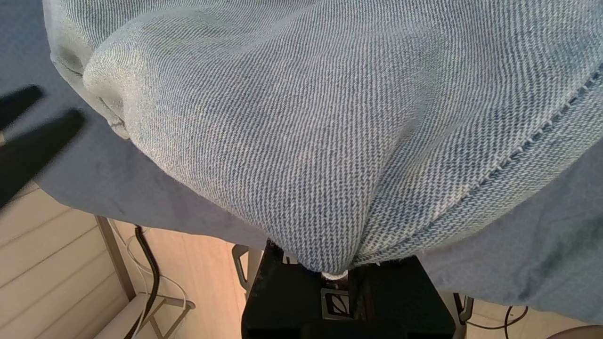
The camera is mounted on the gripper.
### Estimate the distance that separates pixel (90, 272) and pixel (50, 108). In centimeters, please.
~131.0cm.

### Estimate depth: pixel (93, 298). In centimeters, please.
~129.8cm.

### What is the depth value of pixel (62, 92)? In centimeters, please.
~26.3cm.

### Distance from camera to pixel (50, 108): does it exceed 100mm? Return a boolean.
True

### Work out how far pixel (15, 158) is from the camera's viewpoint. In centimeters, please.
~13.5cm.

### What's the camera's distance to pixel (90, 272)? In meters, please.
~1.287m.

